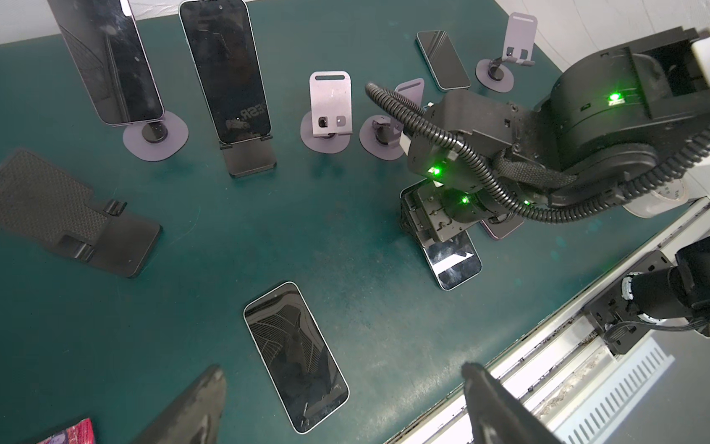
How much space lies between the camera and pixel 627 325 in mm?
411

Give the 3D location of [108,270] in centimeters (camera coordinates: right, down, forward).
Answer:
(-29.3, 5.4, 32.3)

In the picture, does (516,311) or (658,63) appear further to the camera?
(516,311)

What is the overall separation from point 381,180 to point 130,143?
0.373 metres

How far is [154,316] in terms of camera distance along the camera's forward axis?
0.322 metres

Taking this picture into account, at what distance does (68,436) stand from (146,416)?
62mm

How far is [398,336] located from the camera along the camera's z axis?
36.9 centimetres

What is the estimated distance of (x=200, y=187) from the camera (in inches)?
15.38

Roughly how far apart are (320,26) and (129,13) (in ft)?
1.148

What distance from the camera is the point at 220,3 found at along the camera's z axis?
0.294m

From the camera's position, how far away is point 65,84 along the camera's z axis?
0.410 metres

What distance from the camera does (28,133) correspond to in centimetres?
37.2

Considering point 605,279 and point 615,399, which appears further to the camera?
point 605,279

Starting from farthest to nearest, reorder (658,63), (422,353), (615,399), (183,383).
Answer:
(615,399) → (422,353) → (183,383) → (658,63)

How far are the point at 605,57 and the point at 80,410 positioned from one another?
1.756ft

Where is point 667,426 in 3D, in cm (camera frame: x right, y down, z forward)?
(41.0, 25.2, 39.1)

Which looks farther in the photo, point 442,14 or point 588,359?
point 442,14

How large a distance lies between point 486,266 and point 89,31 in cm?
56.4

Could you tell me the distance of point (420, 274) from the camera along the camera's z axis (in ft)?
1.330

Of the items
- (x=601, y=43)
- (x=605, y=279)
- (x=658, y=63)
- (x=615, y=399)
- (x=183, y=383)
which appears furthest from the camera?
(x=601, y=43)

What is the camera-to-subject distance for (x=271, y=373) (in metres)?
0.321

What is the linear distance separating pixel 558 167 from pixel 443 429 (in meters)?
0.298

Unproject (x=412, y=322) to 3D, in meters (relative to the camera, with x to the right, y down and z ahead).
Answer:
(0.076, 0.124, 0.379)
